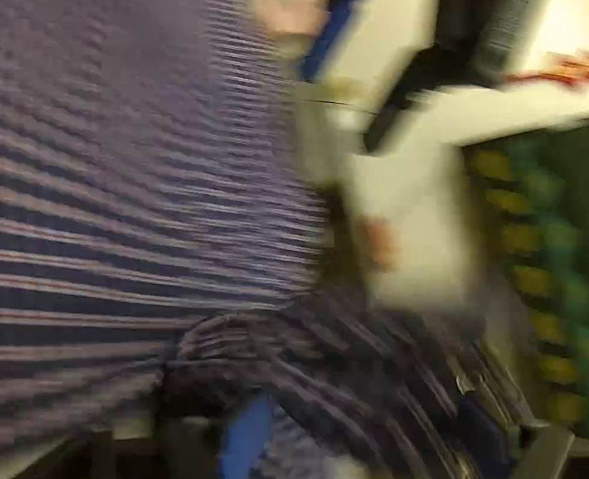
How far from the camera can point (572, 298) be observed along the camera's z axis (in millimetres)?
1464

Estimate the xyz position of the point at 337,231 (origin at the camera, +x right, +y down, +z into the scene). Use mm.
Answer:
(163, -30, 1722)

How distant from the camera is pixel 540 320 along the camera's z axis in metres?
1.489

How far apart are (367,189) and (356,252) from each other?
357 millimetres

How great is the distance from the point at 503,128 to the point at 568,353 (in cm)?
99.1

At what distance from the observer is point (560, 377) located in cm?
142.8

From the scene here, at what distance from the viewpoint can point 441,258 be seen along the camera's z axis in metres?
1.750

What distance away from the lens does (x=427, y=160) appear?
184.5 cm

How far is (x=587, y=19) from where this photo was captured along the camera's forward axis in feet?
5.774

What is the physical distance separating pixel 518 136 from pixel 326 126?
777 mm

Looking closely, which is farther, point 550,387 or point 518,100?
point 518,100

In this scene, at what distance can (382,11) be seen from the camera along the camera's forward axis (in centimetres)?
206.1

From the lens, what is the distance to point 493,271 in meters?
1.581

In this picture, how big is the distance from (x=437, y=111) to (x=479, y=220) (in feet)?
1.834

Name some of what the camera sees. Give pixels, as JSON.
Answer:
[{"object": "sleeve cloth", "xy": [340, 357]}]

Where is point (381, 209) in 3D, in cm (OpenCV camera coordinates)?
(36.0, -12.9, 185.8)
